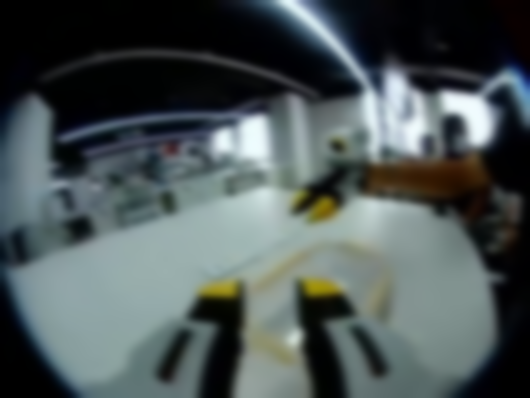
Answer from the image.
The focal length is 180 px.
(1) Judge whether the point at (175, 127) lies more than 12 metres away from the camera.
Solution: no
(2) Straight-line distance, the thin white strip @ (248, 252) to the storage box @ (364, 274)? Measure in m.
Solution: 0.3
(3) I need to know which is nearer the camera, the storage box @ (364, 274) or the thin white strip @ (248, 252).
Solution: storage box
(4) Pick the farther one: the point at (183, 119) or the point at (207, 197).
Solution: point at (183, 119)
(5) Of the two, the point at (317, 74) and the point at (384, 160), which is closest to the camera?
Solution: point at (384, 160)
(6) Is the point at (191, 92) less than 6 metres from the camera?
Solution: yes
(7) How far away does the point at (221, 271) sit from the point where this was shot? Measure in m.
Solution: 0.3
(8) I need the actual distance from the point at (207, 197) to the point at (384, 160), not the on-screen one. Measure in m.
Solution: 2.2
